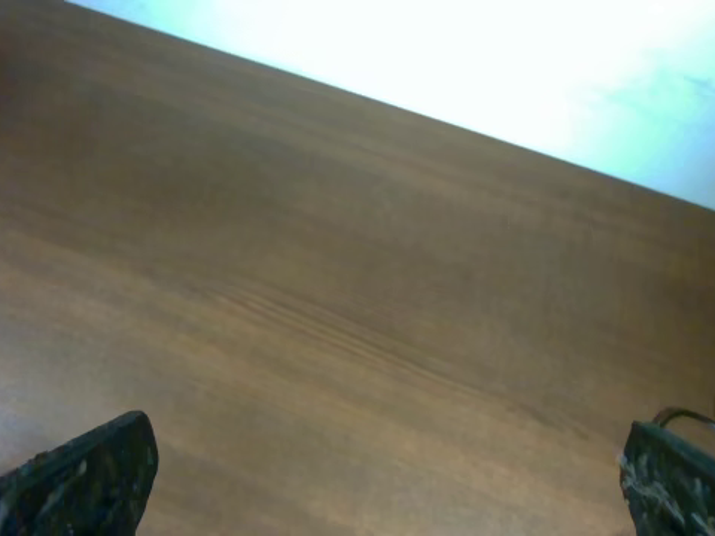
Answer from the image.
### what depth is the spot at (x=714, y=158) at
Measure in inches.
Approx. 25.5 inches

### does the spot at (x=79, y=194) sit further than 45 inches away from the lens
No

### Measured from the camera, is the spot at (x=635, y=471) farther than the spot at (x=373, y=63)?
No

